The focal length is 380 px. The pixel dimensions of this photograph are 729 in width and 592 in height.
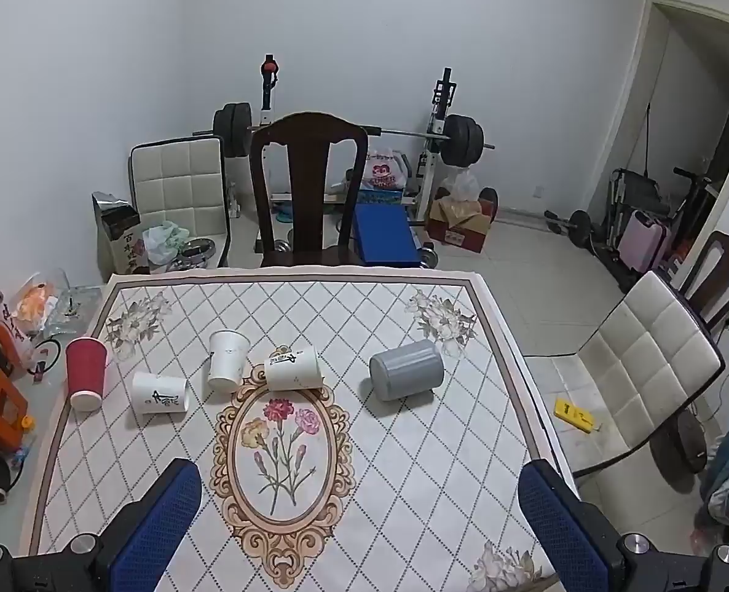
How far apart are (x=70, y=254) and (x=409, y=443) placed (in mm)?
1162

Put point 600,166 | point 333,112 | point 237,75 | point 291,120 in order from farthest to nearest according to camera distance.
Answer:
point 600,166
point 333,112
point 237,75
point 291,120

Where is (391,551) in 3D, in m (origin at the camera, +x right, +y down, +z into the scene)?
(0.039, 0.352, 0.440)

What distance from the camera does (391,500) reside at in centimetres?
50.2

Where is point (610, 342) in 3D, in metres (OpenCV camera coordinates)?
(0.823, 0.125, 1.071)

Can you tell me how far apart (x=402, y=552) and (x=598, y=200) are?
3359 mm

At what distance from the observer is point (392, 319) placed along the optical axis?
2.617 feet

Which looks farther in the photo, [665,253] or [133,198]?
[665,253]

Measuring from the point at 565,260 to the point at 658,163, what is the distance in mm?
1534

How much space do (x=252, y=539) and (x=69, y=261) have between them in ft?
3.474

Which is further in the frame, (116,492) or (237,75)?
(237,75)

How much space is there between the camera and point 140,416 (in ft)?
1.814

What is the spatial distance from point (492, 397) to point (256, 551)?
1.617 ft

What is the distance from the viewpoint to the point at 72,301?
72.6cm

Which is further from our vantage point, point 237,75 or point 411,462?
point 237,75

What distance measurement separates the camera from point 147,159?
4.394 ft

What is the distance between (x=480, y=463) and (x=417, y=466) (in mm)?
111

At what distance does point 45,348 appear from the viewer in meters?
0.630

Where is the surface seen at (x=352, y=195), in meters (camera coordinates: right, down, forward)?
(-0.047, -0.403, 1.483)

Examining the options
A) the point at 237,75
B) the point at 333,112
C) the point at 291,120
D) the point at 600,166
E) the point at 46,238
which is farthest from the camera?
the point at 600,166

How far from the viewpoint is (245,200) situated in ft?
8.235

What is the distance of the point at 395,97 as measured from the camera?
2.225 m

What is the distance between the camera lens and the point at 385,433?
0.589 metres
